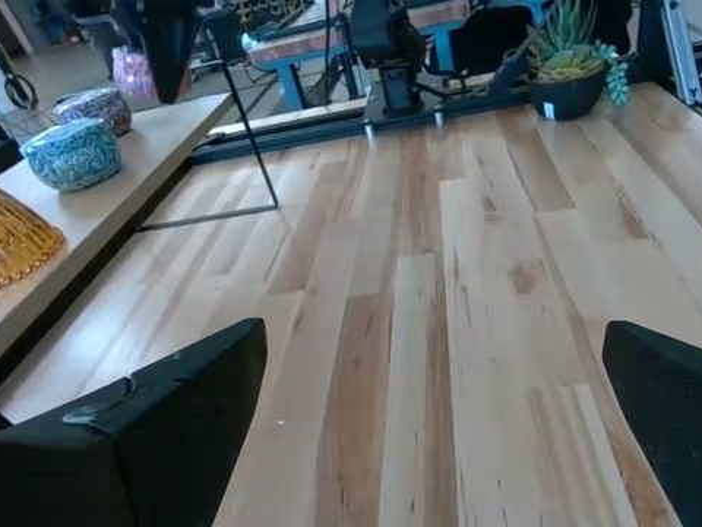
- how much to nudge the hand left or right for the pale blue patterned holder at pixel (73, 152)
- Left by 9.7in
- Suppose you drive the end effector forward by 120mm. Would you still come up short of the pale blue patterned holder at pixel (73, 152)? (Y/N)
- Y
